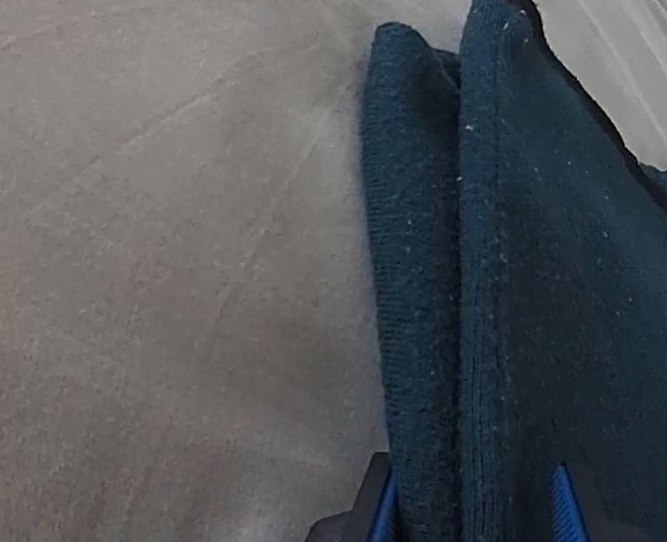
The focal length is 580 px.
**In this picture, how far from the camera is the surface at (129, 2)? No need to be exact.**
About 4 in.

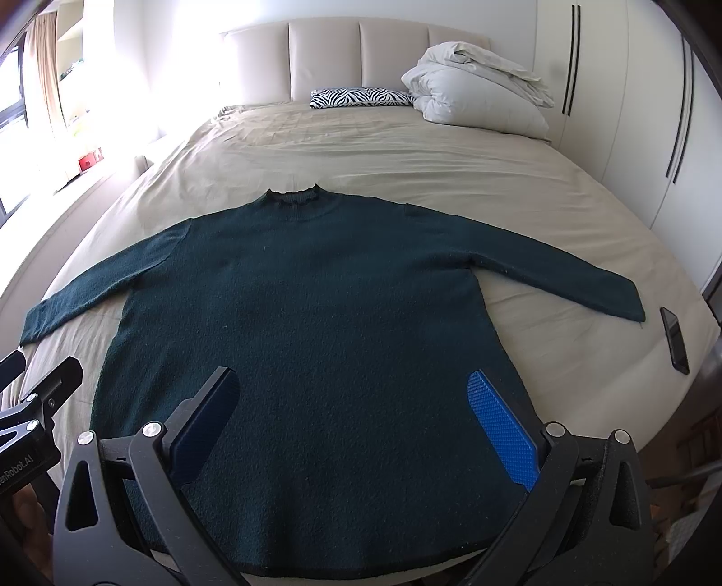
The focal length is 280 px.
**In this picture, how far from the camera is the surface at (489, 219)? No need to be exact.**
About 18 in.

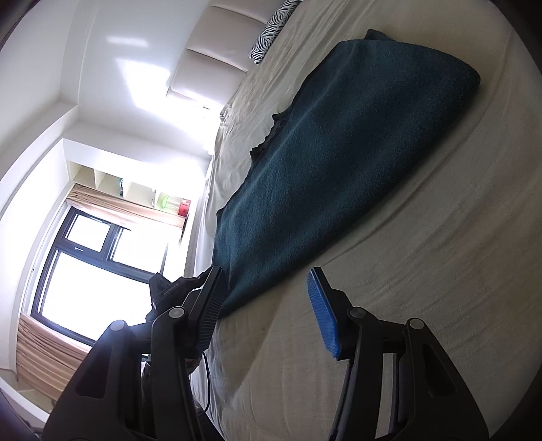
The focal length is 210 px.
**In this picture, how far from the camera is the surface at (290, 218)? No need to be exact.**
About 9 in.

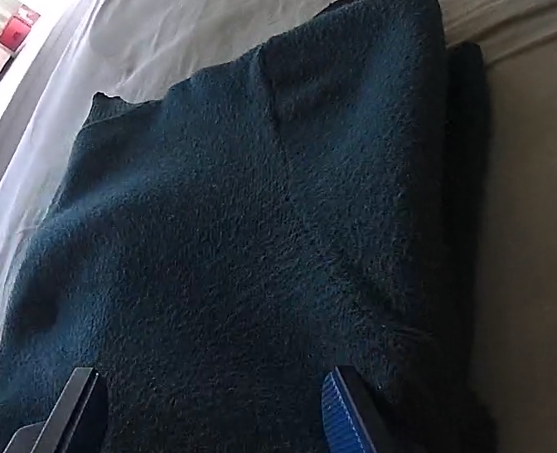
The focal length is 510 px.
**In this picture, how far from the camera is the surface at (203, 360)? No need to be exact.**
About 6 in.

